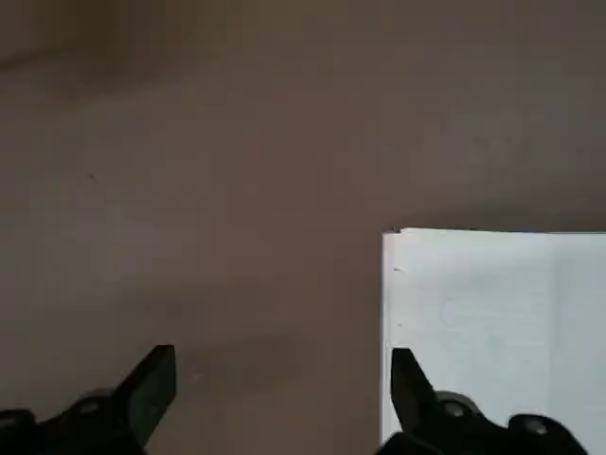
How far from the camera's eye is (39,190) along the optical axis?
1.204 feet

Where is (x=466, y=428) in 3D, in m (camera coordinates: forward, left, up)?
(0.088, -0.039, -0.047)

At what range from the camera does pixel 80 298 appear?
0.37 m

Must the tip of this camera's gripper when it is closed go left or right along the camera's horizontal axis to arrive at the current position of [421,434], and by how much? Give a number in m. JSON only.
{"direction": "right", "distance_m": 0.035}

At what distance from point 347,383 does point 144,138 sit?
1.014 feet

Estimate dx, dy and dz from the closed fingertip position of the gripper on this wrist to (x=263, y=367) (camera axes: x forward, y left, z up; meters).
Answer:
(0.201, 0.032, -0.080)

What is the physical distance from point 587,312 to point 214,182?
14.45 inches

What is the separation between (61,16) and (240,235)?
0.28m

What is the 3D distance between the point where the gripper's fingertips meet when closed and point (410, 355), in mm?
53

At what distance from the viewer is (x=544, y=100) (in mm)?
332

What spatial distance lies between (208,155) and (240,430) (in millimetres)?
272

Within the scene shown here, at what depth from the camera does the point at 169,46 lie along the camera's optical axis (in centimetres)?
35.4

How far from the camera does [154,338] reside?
36.4cm

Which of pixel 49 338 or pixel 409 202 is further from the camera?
pixel 49 338

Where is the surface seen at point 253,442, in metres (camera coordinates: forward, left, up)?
(0.360, 0.051, -0.207)

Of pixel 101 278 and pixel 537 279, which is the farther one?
pixel 101 278

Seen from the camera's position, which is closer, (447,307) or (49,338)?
(447,307)

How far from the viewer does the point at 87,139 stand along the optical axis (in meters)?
0.36

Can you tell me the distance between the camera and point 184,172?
14.04 inches

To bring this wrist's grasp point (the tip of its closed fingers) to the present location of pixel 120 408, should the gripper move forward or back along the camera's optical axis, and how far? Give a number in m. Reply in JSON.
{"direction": "back", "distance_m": 0.052}

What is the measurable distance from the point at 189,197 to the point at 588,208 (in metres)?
0.37

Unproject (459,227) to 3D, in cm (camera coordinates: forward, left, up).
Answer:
(34.1, -14.4, 0.5)

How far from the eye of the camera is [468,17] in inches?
13.16

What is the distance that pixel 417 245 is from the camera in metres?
0.34

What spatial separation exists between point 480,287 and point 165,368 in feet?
0.97
